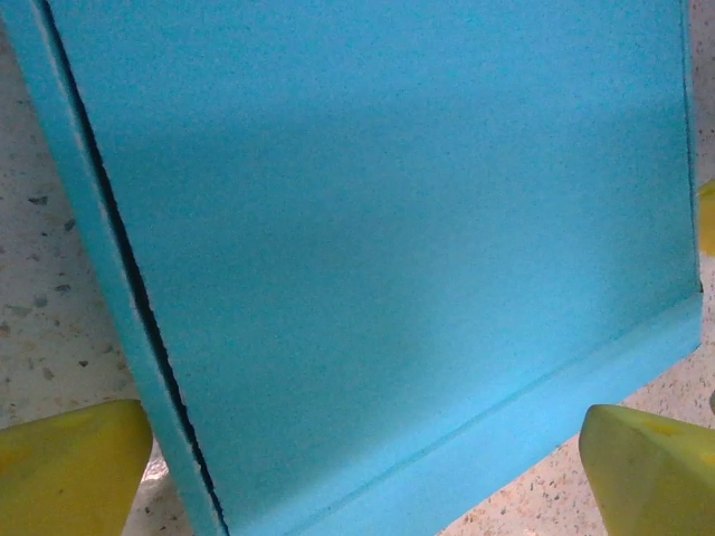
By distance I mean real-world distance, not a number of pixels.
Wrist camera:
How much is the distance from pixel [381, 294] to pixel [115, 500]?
6.9 cm
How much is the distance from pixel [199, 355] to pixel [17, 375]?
4.6 cm
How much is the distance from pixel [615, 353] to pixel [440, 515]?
8.5 cm
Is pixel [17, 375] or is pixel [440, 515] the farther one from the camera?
Pixel [440, 515]
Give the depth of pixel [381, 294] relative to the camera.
10.5 cm
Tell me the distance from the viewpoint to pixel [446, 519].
12.1 cm
